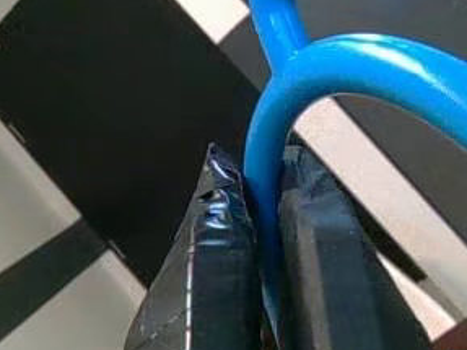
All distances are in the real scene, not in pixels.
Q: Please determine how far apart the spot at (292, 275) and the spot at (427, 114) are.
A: 2.4 centimetres
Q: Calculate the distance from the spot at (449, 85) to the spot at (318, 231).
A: 2.4 centimetres
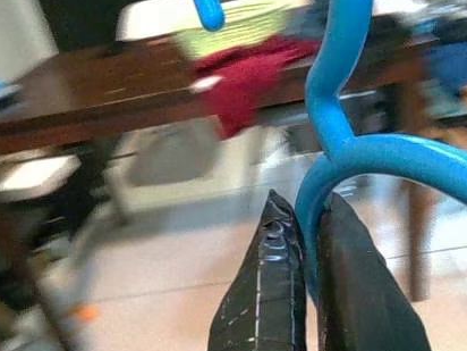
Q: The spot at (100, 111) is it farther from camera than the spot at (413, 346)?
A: yep
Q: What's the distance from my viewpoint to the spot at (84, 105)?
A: 88.8 centimetres
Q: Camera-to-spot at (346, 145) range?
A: 8.3 centimetres
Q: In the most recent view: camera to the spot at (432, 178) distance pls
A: 6.6 centimetres
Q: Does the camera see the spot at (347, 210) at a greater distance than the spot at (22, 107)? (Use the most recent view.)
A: nope
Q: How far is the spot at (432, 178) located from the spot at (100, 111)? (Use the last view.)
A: 86.1 centimetres
